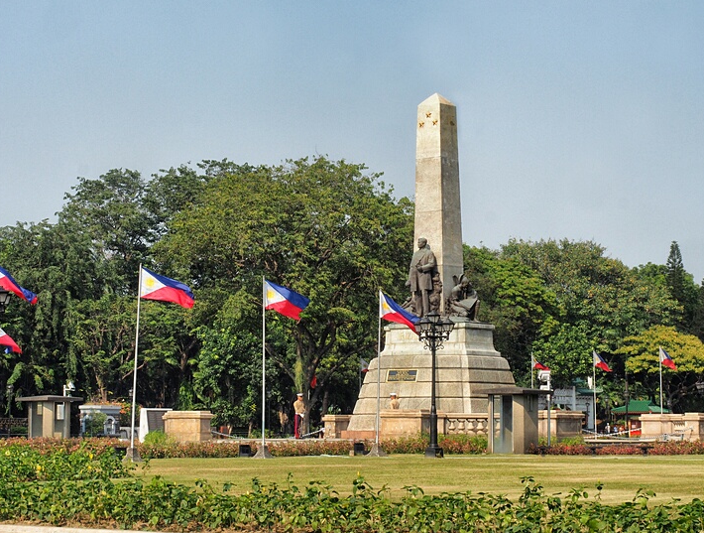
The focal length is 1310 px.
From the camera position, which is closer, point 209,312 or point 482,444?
point 482,444

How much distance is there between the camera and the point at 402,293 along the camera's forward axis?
57912mm

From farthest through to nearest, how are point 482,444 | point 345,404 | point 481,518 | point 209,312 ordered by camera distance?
point 345,404, point 209,312, point 482,444, point 481,518

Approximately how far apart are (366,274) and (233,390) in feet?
47.2

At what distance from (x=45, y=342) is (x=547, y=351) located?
29.3 meters

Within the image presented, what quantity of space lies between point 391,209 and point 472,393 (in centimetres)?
1724

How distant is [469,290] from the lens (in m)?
43.6

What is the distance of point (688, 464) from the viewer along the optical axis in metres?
29.1

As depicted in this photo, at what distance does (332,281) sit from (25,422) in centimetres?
1745

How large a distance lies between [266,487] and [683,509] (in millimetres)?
6604

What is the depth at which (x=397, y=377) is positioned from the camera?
4294cm

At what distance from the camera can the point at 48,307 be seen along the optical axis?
68.0 metres

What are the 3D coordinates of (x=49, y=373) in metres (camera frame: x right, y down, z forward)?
(-15.55, 5.50, 67.20)

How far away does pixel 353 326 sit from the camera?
59060 mm

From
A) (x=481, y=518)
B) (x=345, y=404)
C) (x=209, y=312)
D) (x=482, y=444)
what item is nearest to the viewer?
(x=481, y=518)

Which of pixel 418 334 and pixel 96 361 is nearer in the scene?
pixel 418 334

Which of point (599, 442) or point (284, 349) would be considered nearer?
point (599, 442)

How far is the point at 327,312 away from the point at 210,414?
17085mm

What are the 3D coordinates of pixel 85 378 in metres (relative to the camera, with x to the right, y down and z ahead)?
(-14.15, 5.95, 69.58)

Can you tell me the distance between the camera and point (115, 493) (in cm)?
1556

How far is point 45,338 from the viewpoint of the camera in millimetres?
68697

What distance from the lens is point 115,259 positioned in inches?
3050

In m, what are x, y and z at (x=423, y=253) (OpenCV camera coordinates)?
(2.33, -0.42, 42.41)
